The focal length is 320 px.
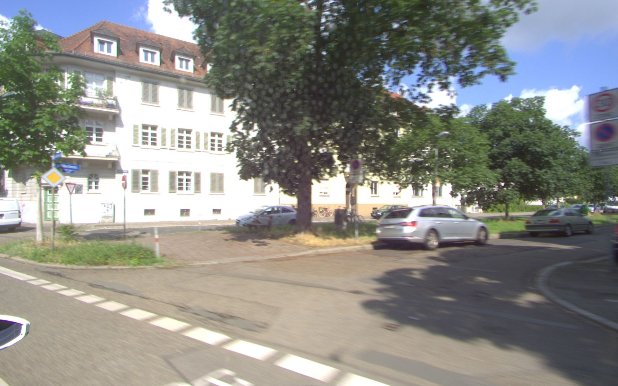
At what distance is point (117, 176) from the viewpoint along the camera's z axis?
23.1 meters

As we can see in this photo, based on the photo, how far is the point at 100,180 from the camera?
22.8 metres

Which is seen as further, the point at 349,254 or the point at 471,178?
the point at 471,178

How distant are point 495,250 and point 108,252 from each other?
37.9ft

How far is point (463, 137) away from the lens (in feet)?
58.5

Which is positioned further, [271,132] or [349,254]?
[271,132]

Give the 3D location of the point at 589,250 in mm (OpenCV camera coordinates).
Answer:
(9328, 1662, 10537)

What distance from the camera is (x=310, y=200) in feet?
41.5

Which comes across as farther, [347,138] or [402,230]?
[347,138]

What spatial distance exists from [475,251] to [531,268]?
244cm

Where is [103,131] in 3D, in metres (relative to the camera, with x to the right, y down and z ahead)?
(-15.01, -4.72, 23.03)

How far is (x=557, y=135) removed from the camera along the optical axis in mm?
23689

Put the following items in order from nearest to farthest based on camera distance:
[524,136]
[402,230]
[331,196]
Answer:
[402,230], [524,136], [331,196]

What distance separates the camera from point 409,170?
20.9 meters

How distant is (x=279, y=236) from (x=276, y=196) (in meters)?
17.7

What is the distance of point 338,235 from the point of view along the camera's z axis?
41.3ft

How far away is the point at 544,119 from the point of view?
22222 mm

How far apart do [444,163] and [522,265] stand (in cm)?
1191

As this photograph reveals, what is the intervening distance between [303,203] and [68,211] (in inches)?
739

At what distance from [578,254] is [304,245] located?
8479 mm

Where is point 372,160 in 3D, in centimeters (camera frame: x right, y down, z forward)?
(278, -162, 1403)

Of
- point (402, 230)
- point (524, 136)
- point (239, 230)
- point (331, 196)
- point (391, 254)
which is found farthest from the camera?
point (331, 196)

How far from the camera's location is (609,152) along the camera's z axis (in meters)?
6.67
